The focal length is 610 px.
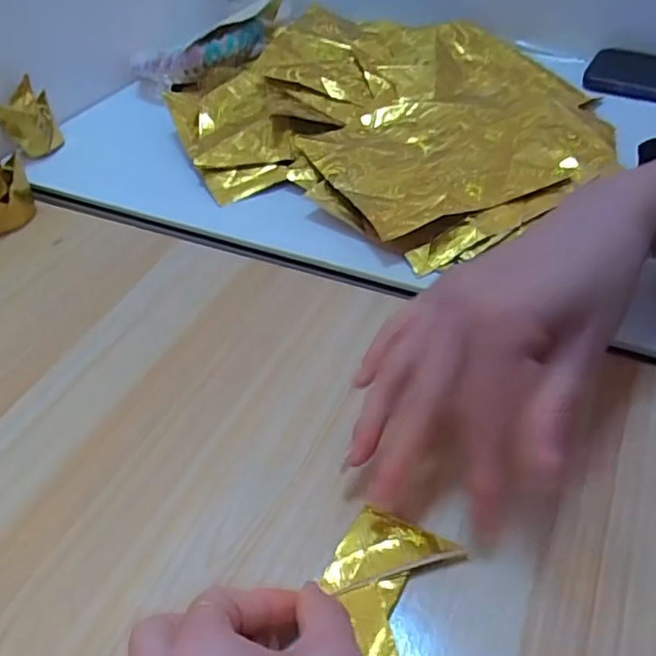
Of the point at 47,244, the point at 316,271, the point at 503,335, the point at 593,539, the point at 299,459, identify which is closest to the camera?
the point at 503,335

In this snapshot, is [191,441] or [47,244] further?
[47,244]

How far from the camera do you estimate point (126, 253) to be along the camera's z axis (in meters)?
0.419

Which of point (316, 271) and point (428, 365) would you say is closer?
point (428, 365)

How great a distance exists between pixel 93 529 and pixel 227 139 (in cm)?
29.6

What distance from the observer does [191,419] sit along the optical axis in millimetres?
313

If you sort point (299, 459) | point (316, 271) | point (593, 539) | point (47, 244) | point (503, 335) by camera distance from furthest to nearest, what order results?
1. point (47, 244)
2. point (316, 271)
3. point (299, 459)
4. point (593, 539)
5. point (503, 335)

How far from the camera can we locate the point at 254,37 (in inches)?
21.77

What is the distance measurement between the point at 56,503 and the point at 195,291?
150 mm

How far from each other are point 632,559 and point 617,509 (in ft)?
0.070

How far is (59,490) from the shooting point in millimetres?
288

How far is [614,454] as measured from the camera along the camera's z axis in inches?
10.86

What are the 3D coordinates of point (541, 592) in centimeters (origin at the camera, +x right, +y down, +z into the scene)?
(8.3, 10.2, 23.6)

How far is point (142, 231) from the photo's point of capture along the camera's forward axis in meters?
0.430

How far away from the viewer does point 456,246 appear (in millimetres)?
369

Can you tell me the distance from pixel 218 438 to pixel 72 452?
2.83 inches

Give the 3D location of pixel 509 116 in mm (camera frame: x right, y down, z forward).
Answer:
(132, -155, 439)

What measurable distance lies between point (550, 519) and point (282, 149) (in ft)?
1.035

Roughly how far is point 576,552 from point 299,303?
7.83 inches

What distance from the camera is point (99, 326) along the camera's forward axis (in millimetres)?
371

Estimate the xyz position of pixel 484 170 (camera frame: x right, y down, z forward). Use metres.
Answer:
(0.103, -0.104, 0.398)

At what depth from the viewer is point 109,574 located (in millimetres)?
260

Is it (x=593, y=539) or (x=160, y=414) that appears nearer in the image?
(x=593, y=539)
